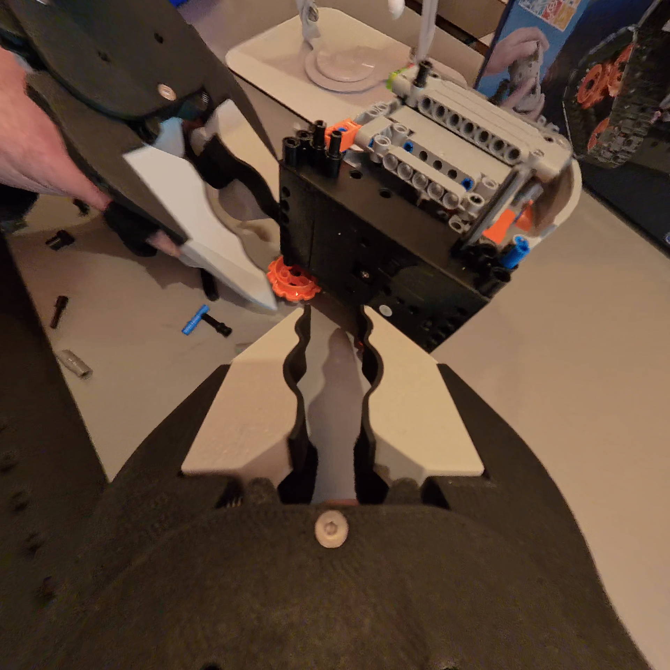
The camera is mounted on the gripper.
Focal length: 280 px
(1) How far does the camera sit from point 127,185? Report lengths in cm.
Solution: Point 127,185 sits about 12.1cm away.
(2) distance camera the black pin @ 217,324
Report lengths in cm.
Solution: Around 19.0cm.
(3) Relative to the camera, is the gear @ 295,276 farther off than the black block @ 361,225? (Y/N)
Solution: Y.
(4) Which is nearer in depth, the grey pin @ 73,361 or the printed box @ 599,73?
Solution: I'd say the grey pin.
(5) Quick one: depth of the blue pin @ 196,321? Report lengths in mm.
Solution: Around 192mm.
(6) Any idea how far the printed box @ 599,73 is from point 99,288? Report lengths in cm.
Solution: They're about 39.9cm apart.
